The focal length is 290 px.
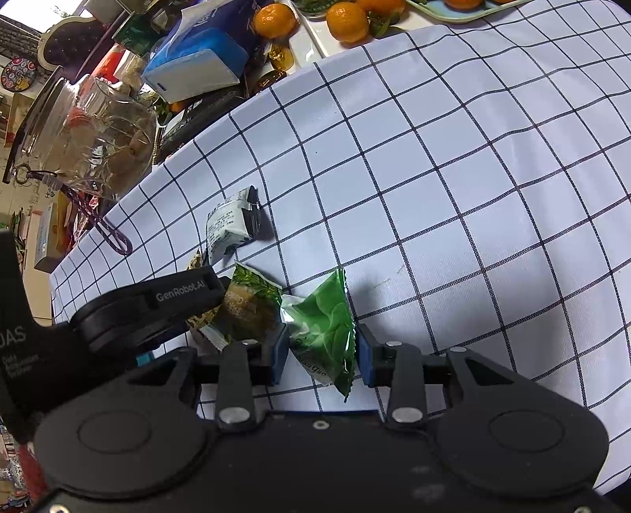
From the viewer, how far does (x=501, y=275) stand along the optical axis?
0.147 m

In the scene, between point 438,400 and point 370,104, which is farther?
point 370,104

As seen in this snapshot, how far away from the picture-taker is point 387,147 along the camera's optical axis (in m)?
0.193

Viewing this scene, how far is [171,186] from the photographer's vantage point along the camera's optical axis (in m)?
0.256

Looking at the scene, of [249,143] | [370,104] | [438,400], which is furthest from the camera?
[249,143]

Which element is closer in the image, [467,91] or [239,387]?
[239,387]

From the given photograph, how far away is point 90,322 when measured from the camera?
91 mm

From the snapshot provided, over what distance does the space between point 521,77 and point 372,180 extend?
147 mm

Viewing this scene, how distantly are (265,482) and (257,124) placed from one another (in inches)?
9.60

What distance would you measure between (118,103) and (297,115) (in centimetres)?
27.4

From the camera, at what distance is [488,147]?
0.521 feet

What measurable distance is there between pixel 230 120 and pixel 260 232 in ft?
0.334

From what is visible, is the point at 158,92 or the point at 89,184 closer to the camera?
the point at 158,92

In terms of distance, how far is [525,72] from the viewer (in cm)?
14.9

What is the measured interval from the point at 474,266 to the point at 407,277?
41 millimetres

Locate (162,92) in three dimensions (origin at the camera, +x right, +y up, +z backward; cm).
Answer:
(-17.7, 18.4, -25.0)

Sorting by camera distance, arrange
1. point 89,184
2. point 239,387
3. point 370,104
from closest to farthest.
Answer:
1. point 239,387
2. point 370,104
3. point 89,184

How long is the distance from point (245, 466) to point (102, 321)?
0.092 metres

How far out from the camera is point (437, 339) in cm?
15.8

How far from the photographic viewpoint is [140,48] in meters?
0.290

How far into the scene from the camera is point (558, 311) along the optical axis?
126mm

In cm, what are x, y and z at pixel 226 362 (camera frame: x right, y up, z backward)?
(-2.9, -3.0, -8.0)

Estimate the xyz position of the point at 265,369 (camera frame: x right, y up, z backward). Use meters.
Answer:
(-0.019, -0.036, -0.091)
